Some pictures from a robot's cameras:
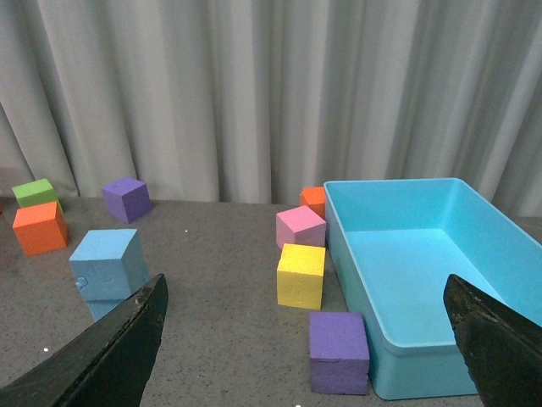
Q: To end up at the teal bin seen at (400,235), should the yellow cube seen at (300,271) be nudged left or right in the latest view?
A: right
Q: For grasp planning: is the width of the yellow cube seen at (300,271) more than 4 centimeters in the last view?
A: yep
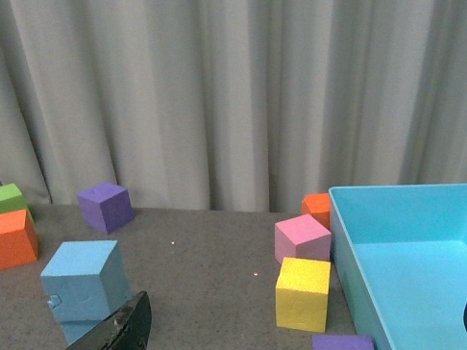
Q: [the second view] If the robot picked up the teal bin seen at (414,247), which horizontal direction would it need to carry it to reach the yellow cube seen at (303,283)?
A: left
